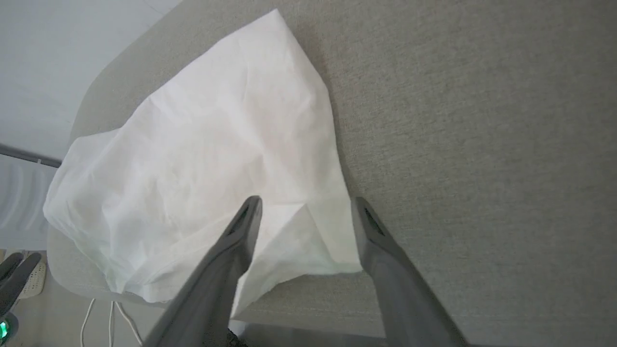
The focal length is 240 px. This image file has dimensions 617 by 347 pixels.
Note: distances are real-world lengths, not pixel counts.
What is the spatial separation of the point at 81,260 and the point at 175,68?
0.302 m

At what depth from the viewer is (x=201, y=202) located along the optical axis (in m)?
0.189

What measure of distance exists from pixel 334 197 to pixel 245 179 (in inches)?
2.66

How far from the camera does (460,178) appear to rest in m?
0.130

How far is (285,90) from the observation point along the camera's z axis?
0.170m

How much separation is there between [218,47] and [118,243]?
0.723 ft

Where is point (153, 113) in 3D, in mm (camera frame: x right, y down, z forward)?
(-166, -63, 255)

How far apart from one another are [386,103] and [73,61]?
0.989 meters

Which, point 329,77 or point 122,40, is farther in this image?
point 122,40

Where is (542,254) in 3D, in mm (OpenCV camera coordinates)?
(113, 39, 108)

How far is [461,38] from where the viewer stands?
0.143 m

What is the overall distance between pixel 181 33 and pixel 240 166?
0.858 ft

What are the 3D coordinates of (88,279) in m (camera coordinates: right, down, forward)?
(-0.293, 0.145, 0.309)

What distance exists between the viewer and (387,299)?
70mm

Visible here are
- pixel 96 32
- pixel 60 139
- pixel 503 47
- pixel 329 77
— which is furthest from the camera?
pixel 60 139

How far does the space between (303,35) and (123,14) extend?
0.643 meters

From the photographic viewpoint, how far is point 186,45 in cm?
29.8

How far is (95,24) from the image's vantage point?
23.20 inches

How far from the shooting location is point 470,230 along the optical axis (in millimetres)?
124

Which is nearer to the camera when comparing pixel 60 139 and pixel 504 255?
pixel 504 255

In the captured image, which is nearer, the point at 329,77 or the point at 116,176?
the point at 329,77

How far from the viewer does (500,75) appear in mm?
129

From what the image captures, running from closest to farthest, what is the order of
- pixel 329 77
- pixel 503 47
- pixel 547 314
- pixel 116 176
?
pixel 547 314 < pixel 503 47 < pixel 329 77 < pixel 116 176
